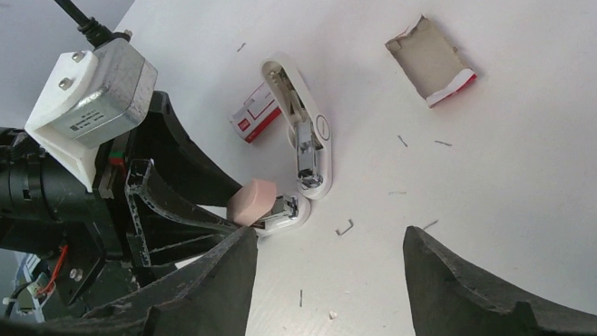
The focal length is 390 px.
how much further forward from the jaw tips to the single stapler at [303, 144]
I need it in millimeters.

139 millimeters

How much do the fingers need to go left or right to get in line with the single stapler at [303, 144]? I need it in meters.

Left 0.022 meters

